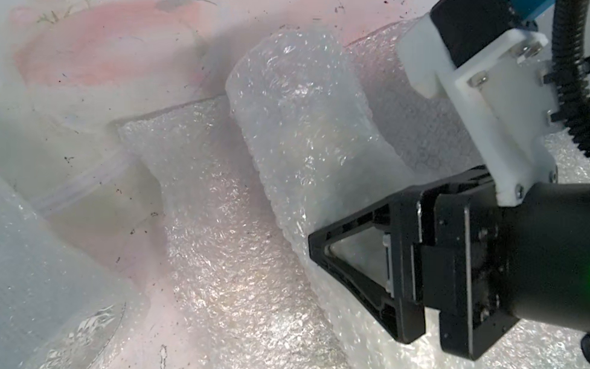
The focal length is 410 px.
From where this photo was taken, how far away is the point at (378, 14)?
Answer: 39.4 centimetres
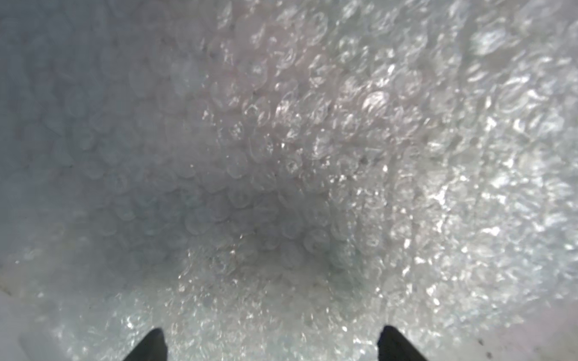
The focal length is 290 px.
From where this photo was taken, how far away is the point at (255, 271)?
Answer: 11.2 centimetres
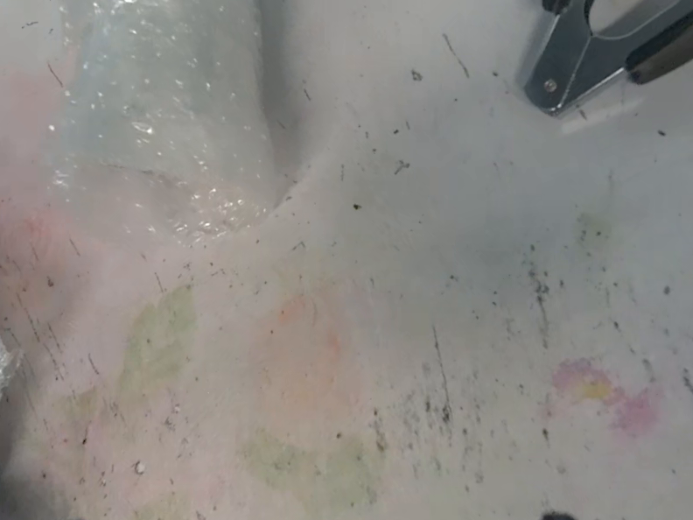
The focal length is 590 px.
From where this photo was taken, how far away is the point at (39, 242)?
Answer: 26.0 centimetres
